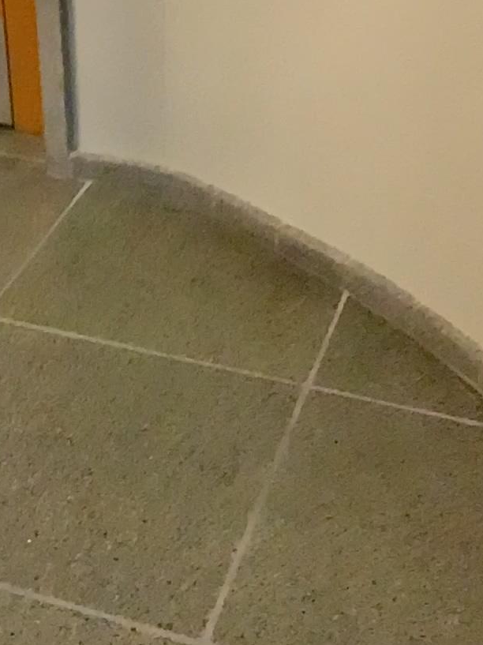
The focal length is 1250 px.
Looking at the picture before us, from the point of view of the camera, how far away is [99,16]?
9.55ft

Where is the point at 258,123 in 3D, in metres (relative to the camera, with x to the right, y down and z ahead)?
(0.04, -0.44, 2.80)

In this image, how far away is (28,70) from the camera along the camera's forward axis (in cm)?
321

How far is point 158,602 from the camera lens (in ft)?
6.81

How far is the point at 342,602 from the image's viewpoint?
2093 mm

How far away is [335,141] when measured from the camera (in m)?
2.65

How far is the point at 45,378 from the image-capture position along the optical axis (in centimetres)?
254

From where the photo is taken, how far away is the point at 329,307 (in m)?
2.77

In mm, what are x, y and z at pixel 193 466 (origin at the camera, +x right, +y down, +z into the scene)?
(-90, 268, 2341)

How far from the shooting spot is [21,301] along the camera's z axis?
2761mm

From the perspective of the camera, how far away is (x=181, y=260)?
9.56 ft
